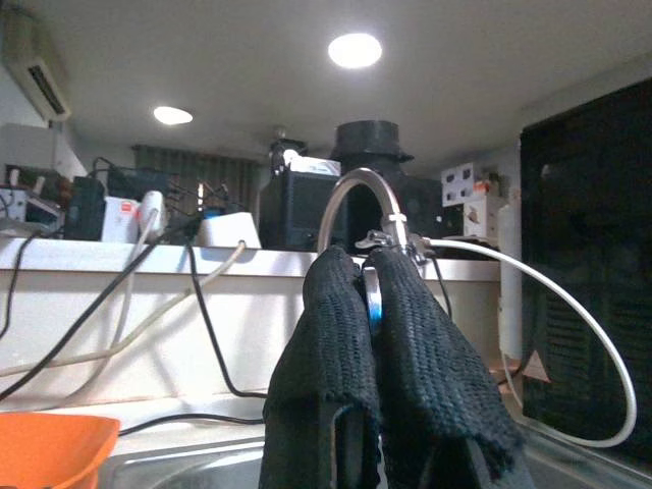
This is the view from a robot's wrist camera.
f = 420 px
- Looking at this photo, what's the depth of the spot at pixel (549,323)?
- around 57.1cm
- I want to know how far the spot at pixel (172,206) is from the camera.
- around 56.8cm
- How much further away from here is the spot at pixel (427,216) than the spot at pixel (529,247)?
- around 15.4cm
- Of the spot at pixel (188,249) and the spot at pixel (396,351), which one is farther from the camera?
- the spot at pixel (188,249)
